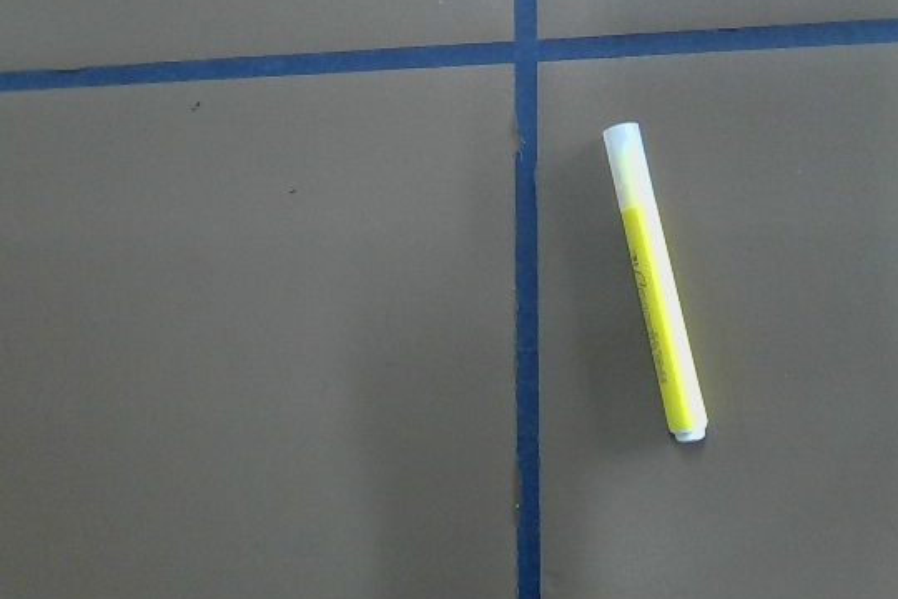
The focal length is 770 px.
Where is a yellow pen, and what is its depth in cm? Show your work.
Pixel: (656, 283)
Endpoints: (619, 125), (692, 440)
Size in pixels = √((692 - 619)² + (440 - 125)²) = 323 px
Actual size ≈ 13.2 cm
Distance from the camera = focal length × actual size / size in pixels = 770 × 13.2 / 323 = 31.5 cm
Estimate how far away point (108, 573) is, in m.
0.35
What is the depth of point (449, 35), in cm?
35.2
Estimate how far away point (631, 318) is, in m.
0.33
